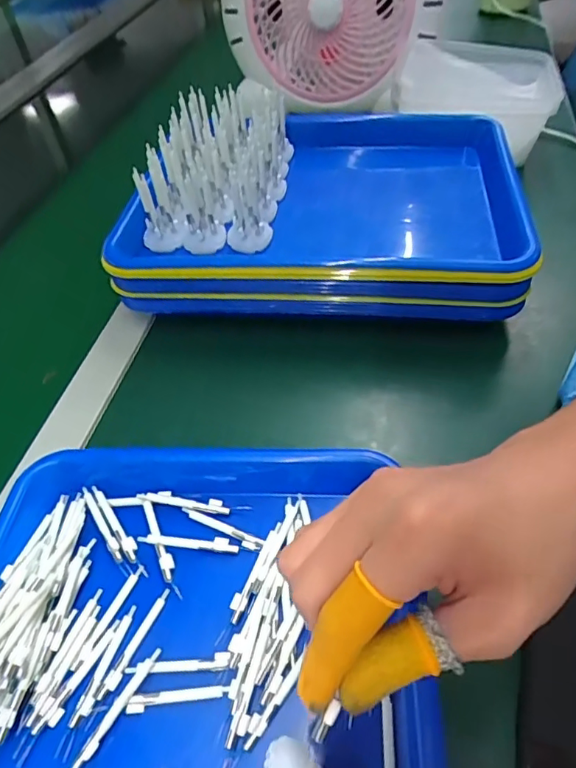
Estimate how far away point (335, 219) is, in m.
0.41
